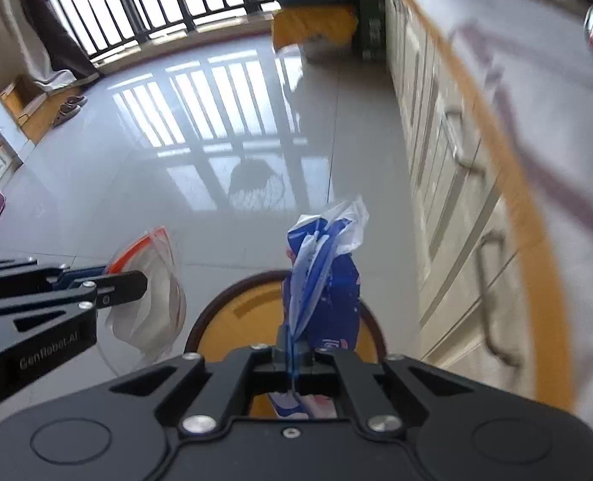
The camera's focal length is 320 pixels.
depth of the round bin at (245,305)
[millimetres] Answer: 420 mm
What's the camera's distance to the blue wrapper at (322,284) in millimetres? Answer: 126 mm
Which is nearer to the camera, would you say: the point at (429,234) or the point at (66,159)? Answer: The point at (429,234)
hey which is further back, the point at (432,275) or the point at (164,35) Answer: The point at (164,35)
Distance of the point at (75,167) from the lens in millimetres? Answer: 1147 mm
Given 400 mm, is the point at (349,157) nearer the camera than that? Answer: No
